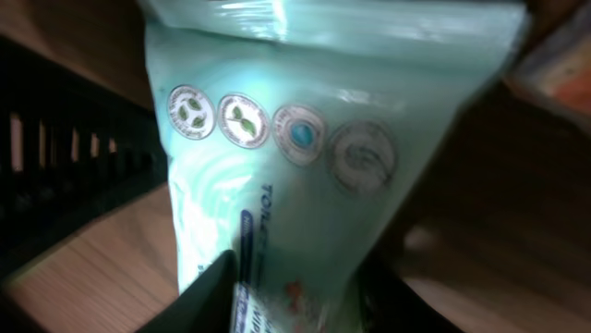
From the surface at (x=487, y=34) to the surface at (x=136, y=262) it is 16.0 centimeters.
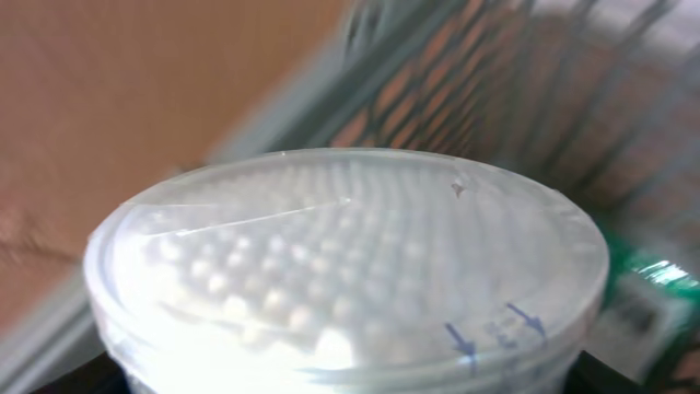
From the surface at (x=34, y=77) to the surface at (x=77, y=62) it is 2.7 centimeters.
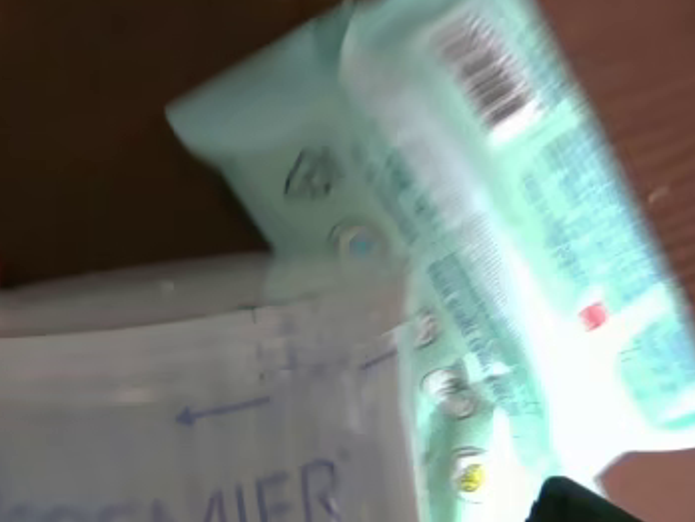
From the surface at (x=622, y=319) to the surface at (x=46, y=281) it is 12.9 centimeters.
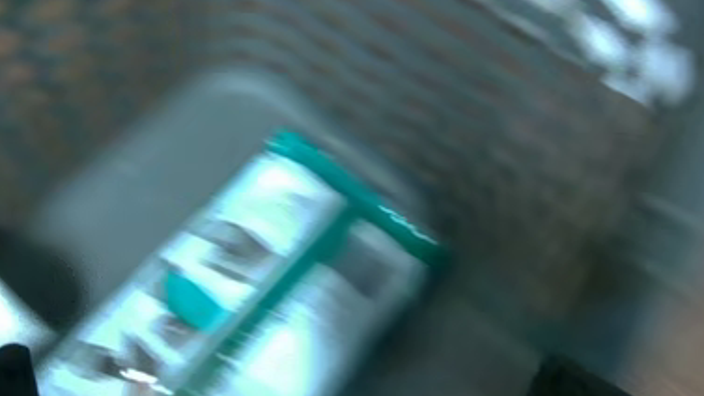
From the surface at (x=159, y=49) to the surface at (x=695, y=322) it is 43.2 centimeters.
